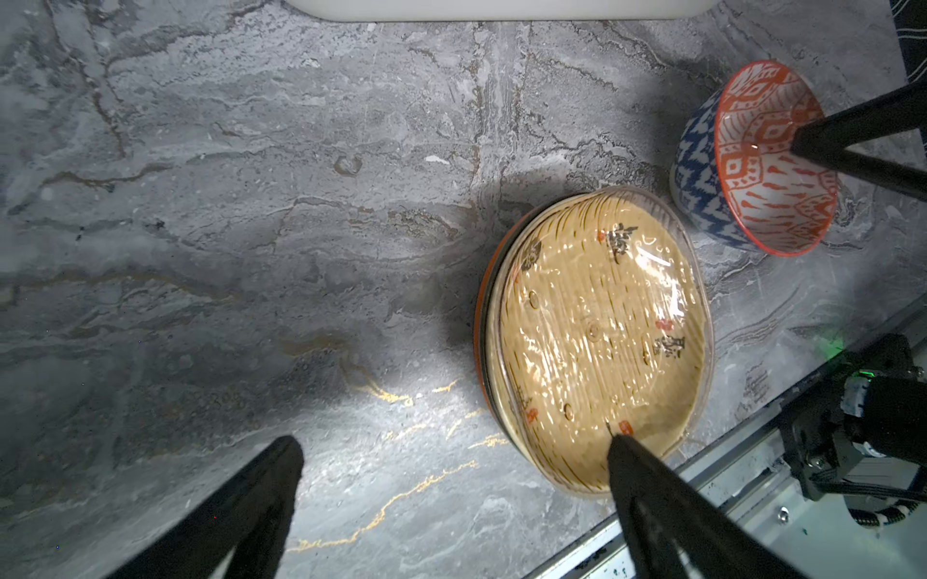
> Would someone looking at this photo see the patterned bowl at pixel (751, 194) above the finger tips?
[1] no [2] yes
2
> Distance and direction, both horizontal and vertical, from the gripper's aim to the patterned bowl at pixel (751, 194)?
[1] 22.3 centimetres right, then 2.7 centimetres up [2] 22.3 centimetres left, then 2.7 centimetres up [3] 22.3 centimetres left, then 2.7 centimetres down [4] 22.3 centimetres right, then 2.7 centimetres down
1
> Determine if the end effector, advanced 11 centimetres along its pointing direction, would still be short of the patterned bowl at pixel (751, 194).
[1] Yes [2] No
1
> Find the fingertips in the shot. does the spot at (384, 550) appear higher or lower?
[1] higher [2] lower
2
